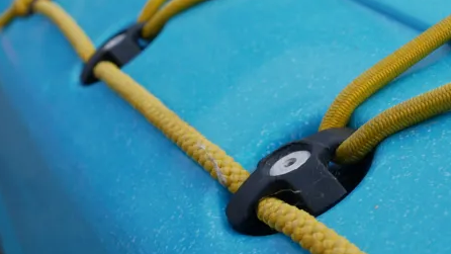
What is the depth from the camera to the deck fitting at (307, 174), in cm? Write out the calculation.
Edges: (230, 225), (372, 154)
Real span across the line of sight ≈ 3.8 cm
Apparent span = √((372 − 230)² + (225 − 154)²) = 159 px
Focal length ≈ 1030 px
Distance = focal length × real span ÷ apparent span = 1030 × 3.8 ÷ 159 = 24.6 cm
